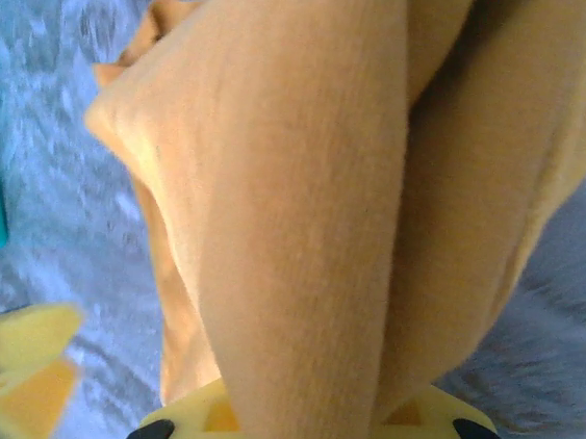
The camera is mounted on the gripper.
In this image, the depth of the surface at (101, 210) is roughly 312 mm.
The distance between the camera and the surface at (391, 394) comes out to 79 mm.
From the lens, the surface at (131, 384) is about 325 mm away.
